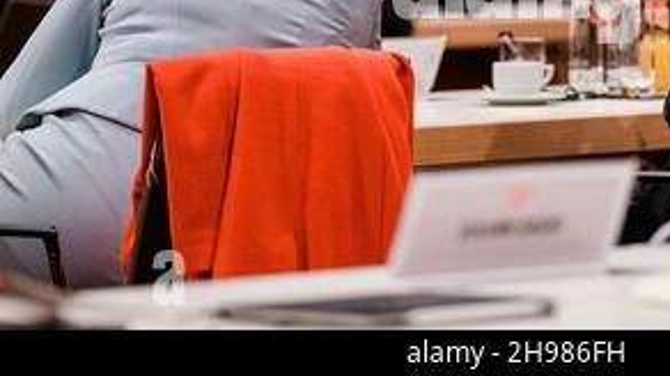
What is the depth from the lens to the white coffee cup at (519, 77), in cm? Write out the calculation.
Edge pixels: (491, 77), (552, 77)
Real size parallel to the image plane ≈ 11.3 cm
Size in the image = 552 - 491 = 61 px
Focal length ≈ 4160 px
Distance from the camera = focal length * real size / size in the image = 4160 * 11.3 / 61 = 770.6 cm
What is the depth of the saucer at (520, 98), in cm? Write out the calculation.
Edge pixels: (483, 98), (567, 97)
Real size parallel to the image plane ≈ 15.5 cm
Size in the image = sqrt((567 - 483)^2 + (98 - 97)^2) = 84 px
Distance from the camera = focal length * real size / size in the image = 4160 * 15.5 / 84 = 767.6 cm
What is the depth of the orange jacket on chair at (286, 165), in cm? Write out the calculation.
Edge pixels: (135, 174), (412, 174)
Real size parallel to the image plane ≈ 35.7 cm
Size in the image = 412 - 135 = 277 px
Distance from the camera = focal length * real size / size in the image = 4160 * 35.7 / 277 = 536.1 cm
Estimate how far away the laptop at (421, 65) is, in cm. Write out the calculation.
Edge pixels: (381, 46), (446, 46)
Real size parallel to the image plane ≈ 12.1 cm
Size in the image = 446 - 381 = 65 px
Distance from the camera = focal length * real size / size in the image = 4160 * 12.1 / 65 = 774.4 cm
